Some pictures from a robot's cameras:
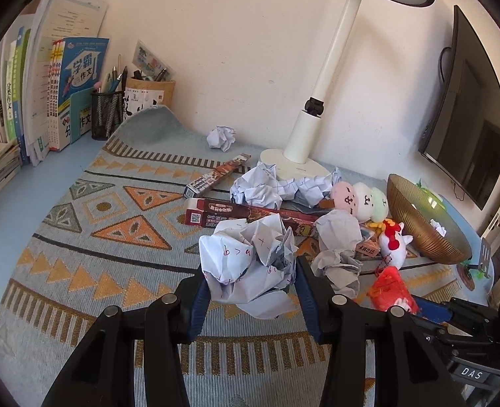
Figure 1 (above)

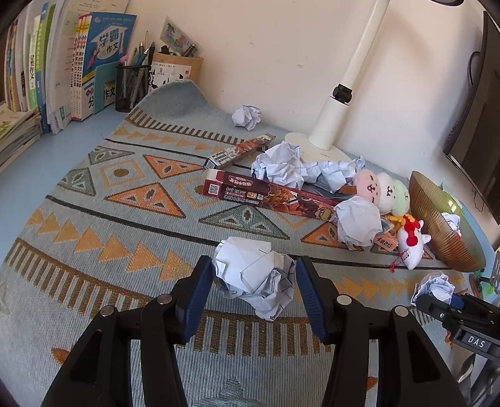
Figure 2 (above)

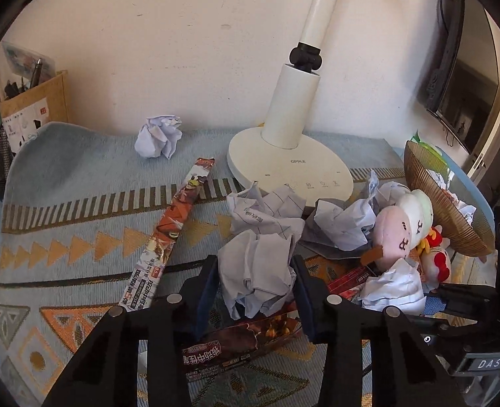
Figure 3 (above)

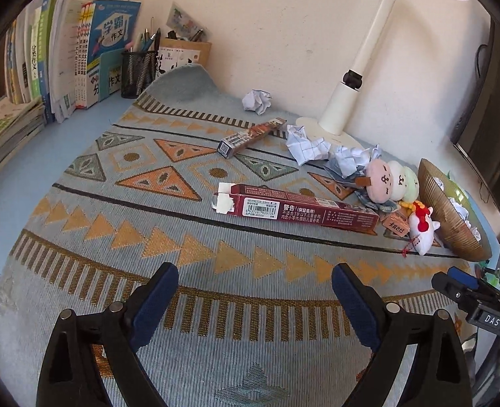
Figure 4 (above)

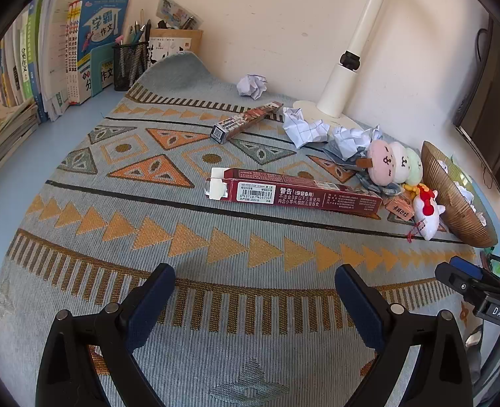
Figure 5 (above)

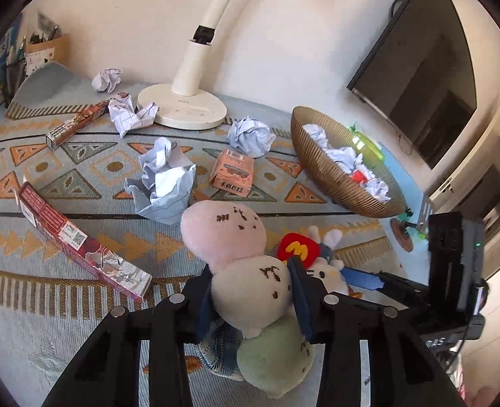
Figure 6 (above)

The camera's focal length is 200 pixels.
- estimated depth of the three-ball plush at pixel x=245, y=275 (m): 0.088
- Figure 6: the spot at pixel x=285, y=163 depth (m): 0.325
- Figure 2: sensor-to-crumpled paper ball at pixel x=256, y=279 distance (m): 0.104
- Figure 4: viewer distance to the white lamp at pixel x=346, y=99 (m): 0.299
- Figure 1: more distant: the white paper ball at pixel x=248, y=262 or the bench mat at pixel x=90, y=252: bench mat
